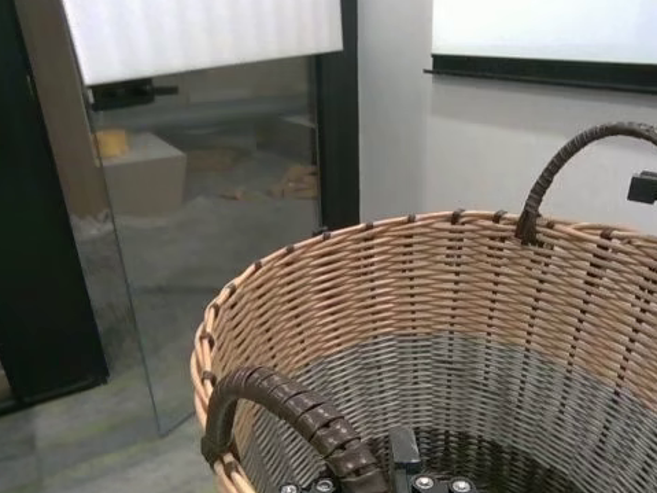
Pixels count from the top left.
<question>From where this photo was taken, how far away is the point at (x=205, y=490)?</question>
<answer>The depth is 1.40 m.</answer>
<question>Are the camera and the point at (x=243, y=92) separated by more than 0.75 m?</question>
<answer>Yes</answer>
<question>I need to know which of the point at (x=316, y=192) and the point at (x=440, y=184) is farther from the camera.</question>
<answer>That's the point at (x=316, y=192).</answer>
